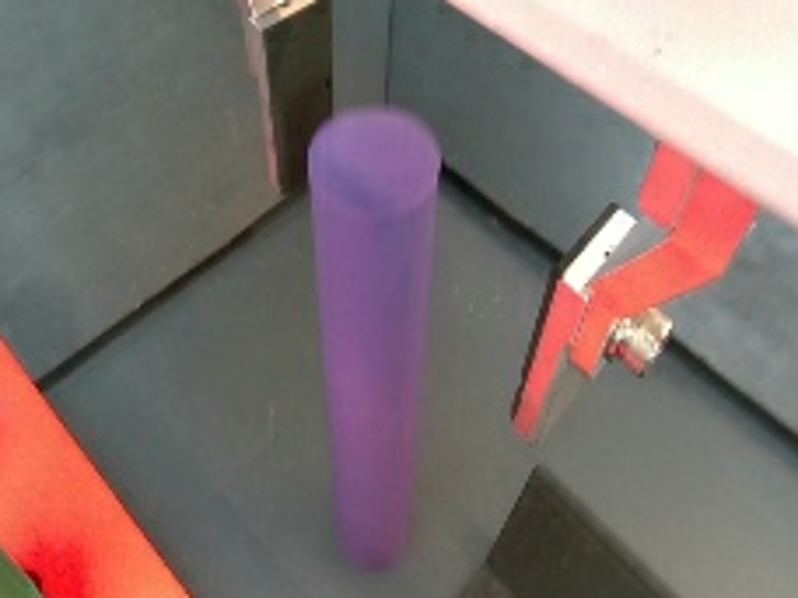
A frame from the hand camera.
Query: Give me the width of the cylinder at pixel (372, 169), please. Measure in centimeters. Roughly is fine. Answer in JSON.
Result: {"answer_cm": 3}
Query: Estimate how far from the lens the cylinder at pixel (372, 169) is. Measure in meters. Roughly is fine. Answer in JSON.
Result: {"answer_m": 0.13}
